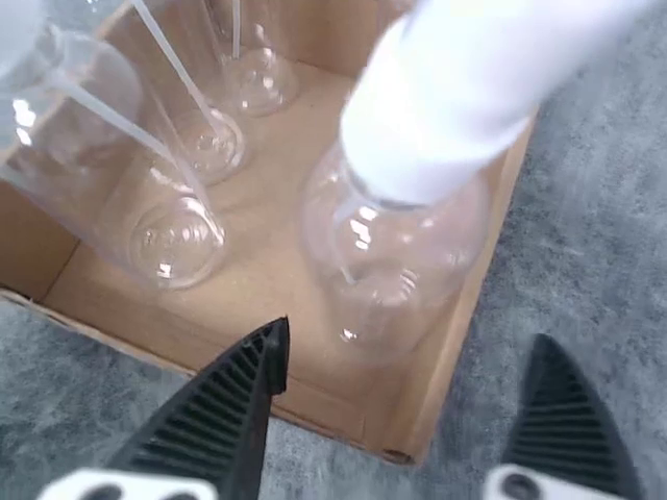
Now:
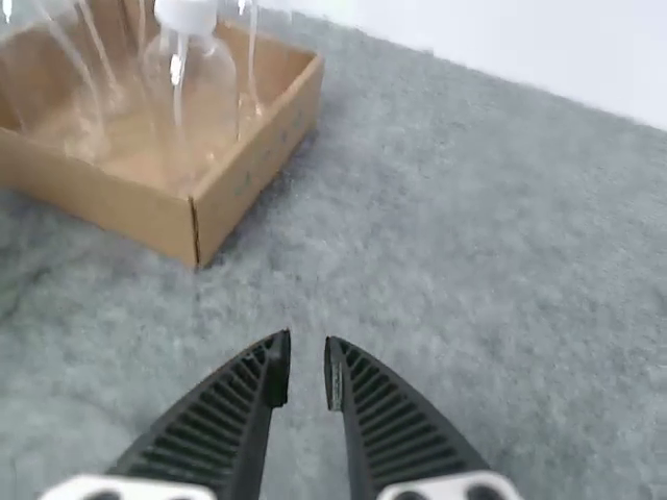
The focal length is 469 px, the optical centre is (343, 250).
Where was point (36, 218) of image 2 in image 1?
[113, 370]
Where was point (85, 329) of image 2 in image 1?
out of view
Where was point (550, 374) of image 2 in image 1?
out of view
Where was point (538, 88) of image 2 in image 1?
out of view
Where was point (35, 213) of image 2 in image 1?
[111, 361]
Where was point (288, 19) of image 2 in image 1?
out of view
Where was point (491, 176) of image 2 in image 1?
out of view
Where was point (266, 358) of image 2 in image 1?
on the gripper
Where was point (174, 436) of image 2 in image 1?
on the gripper
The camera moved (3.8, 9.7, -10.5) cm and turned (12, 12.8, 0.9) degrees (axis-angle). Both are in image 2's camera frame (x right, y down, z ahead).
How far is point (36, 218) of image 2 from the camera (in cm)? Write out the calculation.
In image 1: (113, 370)
Lens distortion: small
Without the rotation = (113, 370) rotated by (-12, -12.8, -0.9) degrees = (-63, 519)
Shift in y = 519 − 218 = 301 px
Pixels from centre = 519 − 250 = 269 px
Depth = (focal length × move down − pixels from centre × move ahead) / shift = (469 × 9.7 − 269 × (-10.5)) / 301 = (4549.3 − (-2824.5)) / 301 = 7373.8 / 301 = 24.5 cm
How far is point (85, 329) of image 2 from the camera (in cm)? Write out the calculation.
In image 1: out of view, so can't triangulate
Depth by eye ≈ 21.7 cm
